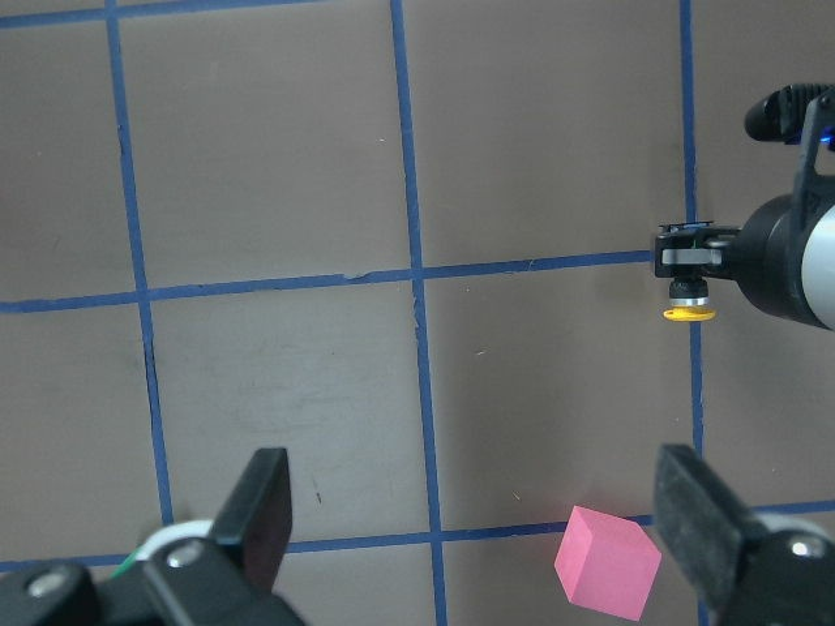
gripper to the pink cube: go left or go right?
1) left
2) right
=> 2
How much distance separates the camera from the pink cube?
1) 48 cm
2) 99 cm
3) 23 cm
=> 1
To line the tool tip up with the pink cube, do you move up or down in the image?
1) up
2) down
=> 2
